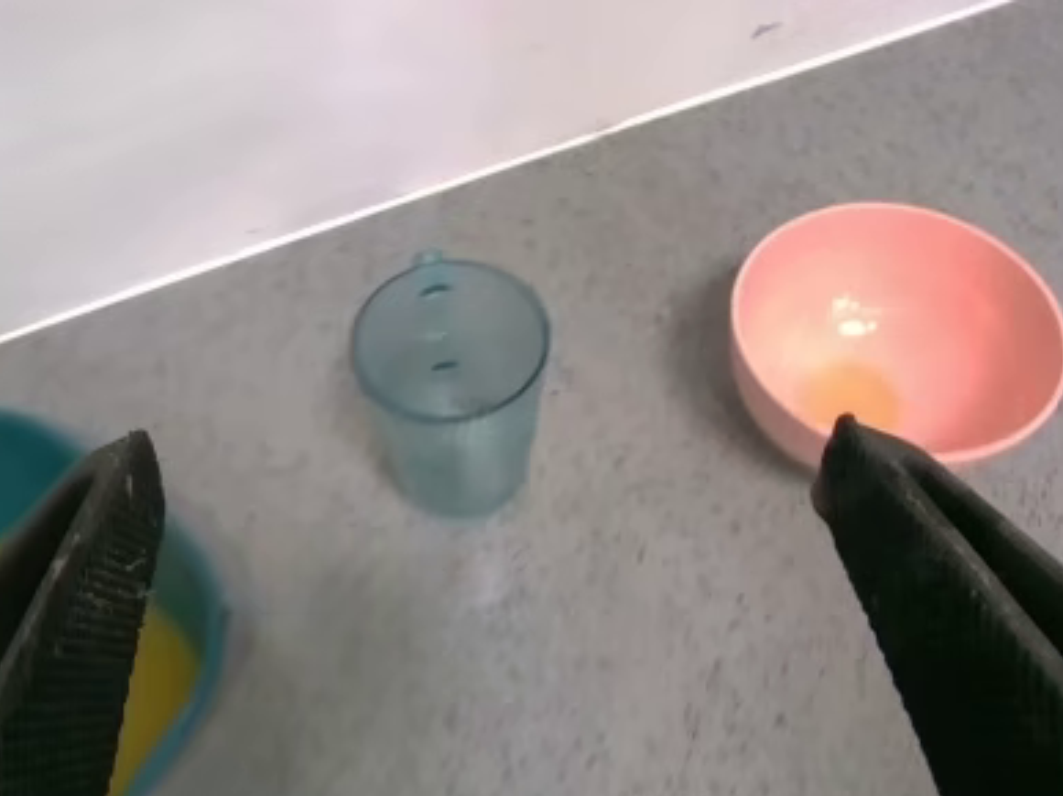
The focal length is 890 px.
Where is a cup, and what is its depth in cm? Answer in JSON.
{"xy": [451, 333], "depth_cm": 42.0}
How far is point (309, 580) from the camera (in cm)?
44.9
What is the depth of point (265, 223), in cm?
54.0
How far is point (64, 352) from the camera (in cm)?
53.0
